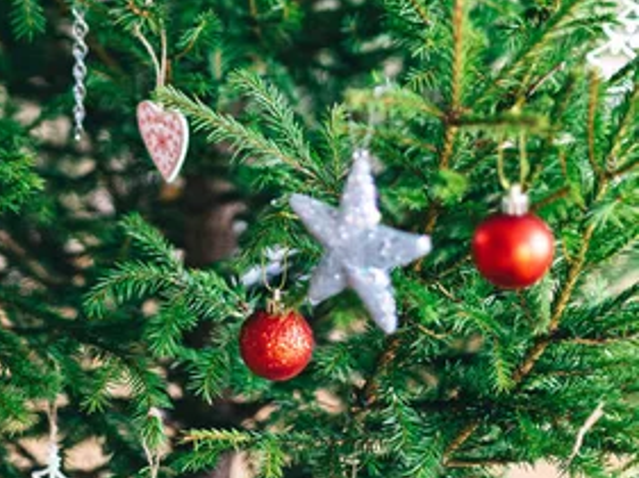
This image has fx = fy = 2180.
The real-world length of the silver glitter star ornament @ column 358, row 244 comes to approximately 0.076 metres.
